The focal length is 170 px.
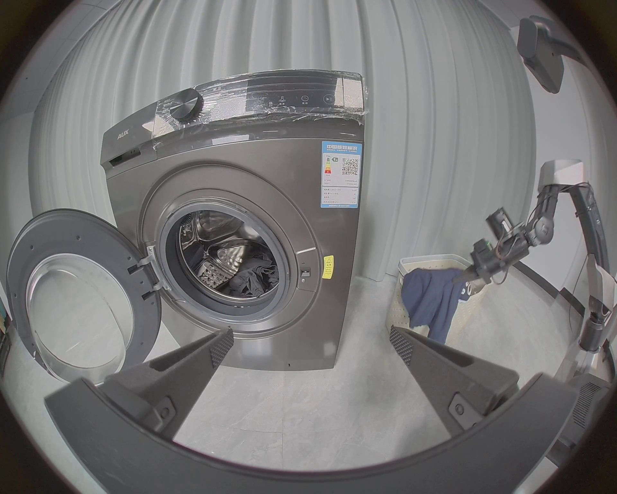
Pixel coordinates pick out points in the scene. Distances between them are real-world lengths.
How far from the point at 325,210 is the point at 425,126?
35.55 inches

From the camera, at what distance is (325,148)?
0.242 metres

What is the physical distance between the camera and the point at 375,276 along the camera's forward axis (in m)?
1.035

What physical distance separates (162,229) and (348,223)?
1.298ft

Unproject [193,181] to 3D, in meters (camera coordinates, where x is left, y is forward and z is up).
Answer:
(0.216, 0.263, 0.122)

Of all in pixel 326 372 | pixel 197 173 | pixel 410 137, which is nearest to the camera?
pixel 197 173

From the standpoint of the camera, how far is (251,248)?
2.159 ft

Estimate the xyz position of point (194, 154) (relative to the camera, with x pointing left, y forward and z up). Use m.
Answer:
(0.196, 0.231, 0.160)

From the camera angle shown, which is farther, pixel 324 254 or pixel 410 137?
pixel 410 137

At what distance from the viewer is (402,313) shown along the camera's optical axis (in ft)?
1.914

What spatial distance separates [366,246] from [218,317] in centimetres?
87.6

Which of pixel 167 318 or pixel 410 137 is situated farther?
pixel 410 137

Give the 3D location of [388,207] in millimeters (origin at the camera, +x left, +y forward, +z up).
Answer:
(-441, 845, 213)

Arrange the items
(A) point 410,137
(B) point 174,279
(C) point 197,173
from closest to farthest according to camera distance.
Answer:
1. (C) point 197,173
2. (B) point 174,279
3. (A) point 410,137

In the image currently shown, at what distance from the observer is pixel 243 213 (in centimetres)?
28.9

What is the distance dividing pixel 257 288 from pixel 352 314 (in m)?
0.562

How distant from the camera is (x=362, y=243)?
100.4 centimetres

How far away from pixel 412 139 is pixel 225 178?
3.137 ft

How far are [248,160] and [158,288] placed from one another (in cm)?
40.0

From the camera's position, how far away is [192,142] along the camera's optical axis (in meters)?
0.221

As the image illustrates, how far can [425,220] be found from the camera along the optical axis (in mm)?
927

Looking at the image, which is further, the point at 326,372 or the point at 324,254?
the point at 326,372

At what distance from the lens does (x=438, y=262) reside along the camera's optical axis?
651mm
